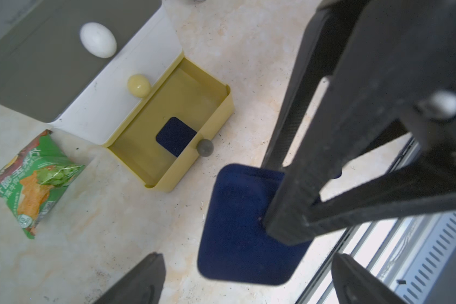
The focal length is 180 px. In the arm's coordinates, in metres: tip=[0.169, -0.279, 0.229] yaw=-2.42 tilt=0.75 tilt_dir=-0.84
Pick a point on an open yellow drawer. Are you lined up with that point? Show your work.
Open yellow drawer: pixel (190, 163)
Spot straight below the gripper: (242, 258)
Gap right in the picture ≈ -0.091 m
Gap up in the picture ≈ 0.098 m
Picture right, in the arm's axes = (cos(yaw), sin(yaw)) = (cos(-2.42), sin(-2.42)) = (-0.751, -0.661)
Picture up, in the arm's axes = (-sin(yaw), cos(yaw)) = (0.661, -0.751)
Move = gap right × picture right + gap up × picture up = -0.091 × (-0.751, -0.661) + 0.098 × (0.661, -0.751) = (0.133, -0.013) m
Target = tip + move = (0.169, -0.279) + (0.133, -0.013) = (0.302, -0.292) m
Distance to move = √(0.133² + (-0.013)²) = 0.134 m
Lined up (within 0.02 m)? 0.134 ≥ 0.02, so no
